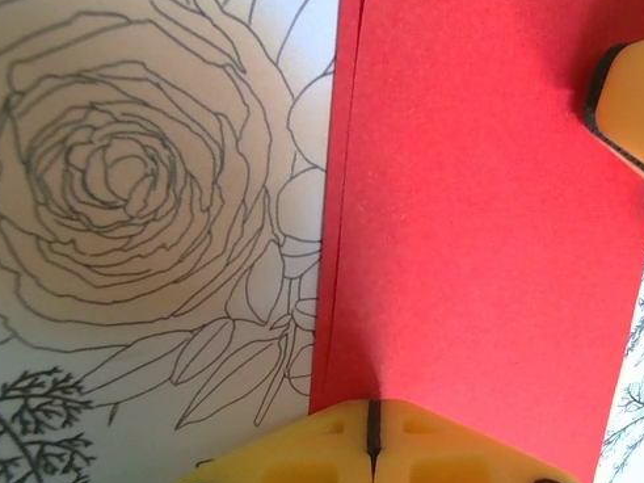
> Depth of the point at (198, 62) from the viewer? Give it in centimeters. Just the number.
5.8
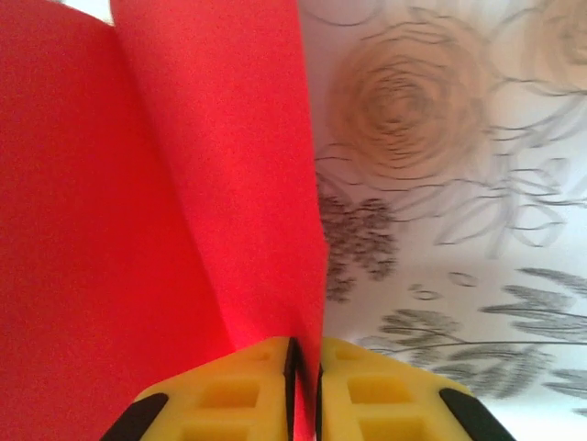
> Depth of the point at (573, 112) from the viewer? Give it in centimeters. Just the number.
7.5
